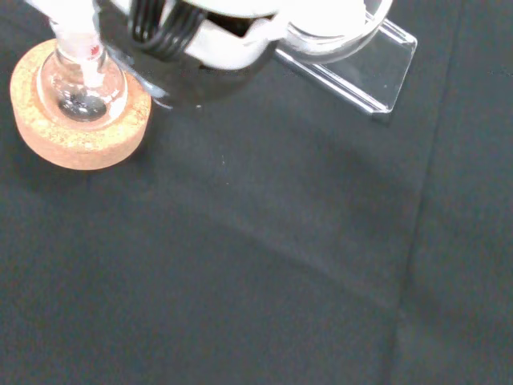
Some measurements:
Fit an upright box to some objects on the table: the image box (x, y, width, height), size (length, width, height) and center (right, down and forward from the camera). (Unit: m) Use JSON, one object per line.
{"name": "round cork ring stand", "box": [10, 39, 141, 131], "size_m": [0.077, 0.061, 0.031], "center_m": [-0.107, -0.046, 0.298]}

